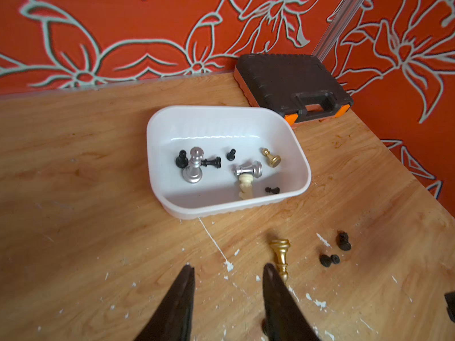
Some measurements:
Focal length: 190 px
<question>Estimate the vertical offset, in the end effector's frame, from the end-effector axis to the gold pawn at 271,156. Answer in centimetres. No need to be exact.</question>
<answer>6 centimetres down.</answer>
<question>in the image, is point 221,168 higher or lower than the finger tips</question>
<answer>Higher.</answer>
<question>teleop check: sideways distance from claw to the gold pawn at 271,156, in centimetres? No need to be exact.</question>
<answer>9 centimetres to the right.</answer>
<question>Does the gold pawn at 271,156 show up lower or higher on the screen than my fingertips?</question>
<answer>Higher.</answer>
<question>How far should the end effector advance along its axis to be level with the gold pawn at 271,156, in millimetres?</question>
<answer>Approximately 273 millimetres.</answer>
